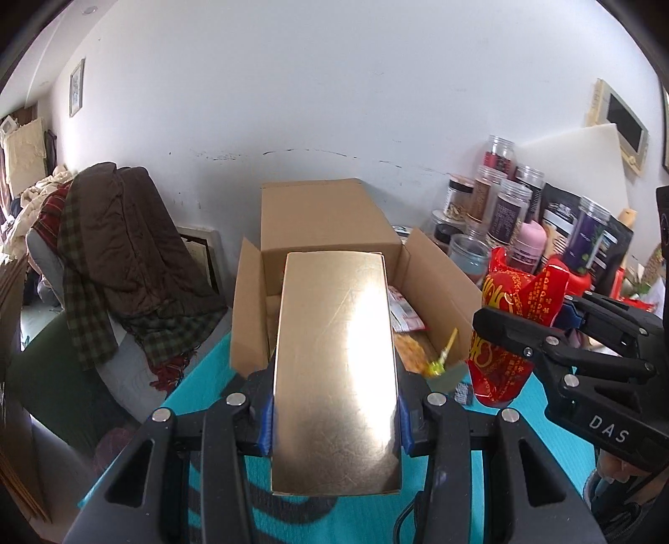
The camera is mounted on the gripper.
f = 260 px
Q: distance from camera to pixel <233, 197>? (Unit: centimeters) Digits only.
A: 70.9
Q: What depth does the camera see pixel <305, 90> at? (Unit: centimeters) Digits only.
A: 47.6
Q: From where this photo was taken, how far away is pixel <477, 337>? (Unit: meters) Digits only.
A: 0.127
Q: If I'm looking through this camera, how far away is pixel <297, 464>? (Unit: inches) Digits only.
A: 2.7
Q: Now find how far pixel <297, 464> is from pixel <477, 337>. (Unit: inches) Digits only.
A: 4.5
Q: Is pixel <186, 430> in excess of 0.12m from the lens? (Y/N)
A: N
